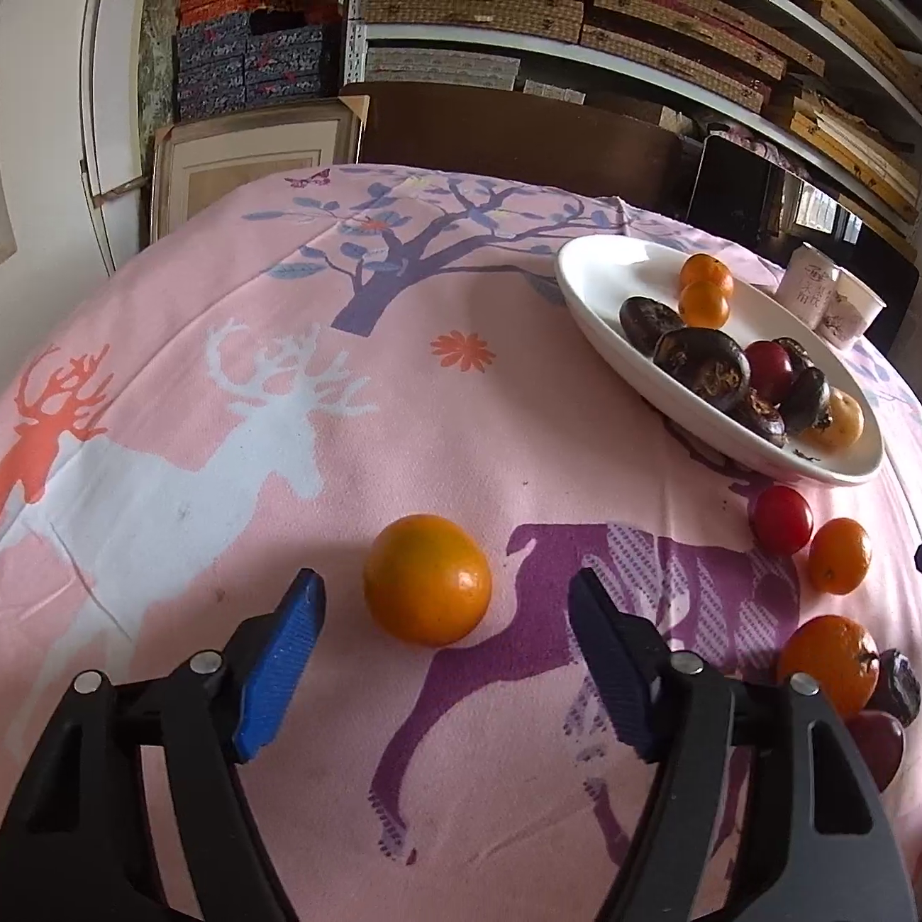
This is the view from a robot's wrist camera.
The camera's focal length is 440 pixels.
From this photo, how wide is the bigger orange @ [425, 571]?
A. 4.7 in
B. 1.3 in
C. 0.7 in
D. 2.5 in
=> B
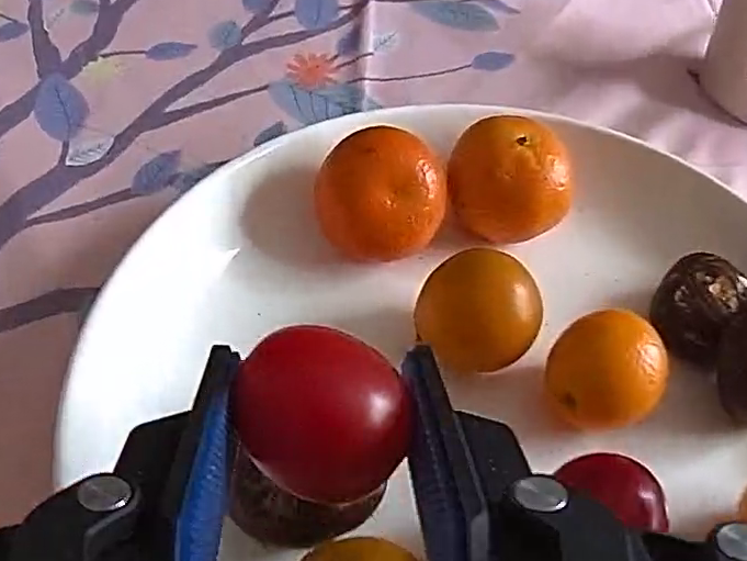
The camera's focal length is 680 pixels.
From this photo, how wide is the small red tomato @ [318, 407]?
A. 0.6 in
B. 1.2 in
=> B
